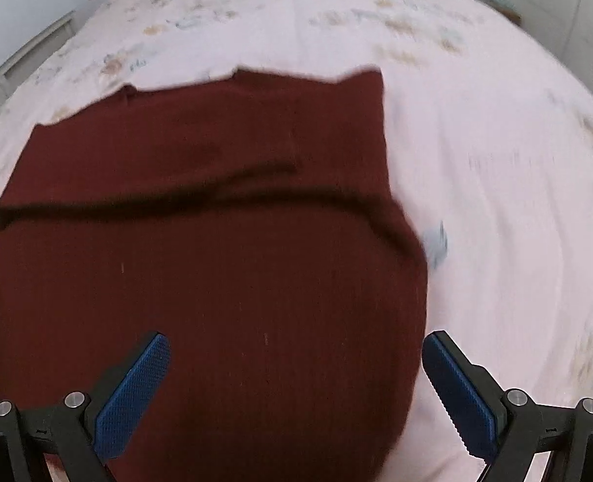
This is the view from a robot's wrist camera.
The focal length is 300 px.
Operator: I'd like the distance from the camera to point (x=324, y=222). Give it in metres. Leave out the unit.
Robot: 0.212
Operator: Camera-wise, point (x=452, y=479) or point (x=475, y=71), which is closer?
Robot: point (x=452, y=479)
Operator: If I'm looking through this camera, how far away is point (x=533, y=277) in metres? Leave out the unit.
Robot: 0.182
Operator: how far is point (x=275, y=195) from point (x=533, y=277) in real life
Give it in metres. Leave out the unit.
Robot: 0.215
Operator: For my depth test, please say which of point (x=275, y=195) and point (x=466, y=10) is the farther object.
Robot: point (x=466, y=10)
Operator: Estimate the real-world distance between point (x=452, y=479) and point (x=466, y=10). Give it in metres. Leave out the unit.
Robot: 0.968
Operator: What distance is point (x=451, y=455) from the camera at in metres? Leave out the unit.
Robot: 0.129
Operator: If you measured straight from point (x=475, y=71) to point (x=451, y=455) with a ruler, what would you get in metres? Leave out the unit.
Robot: 0.458
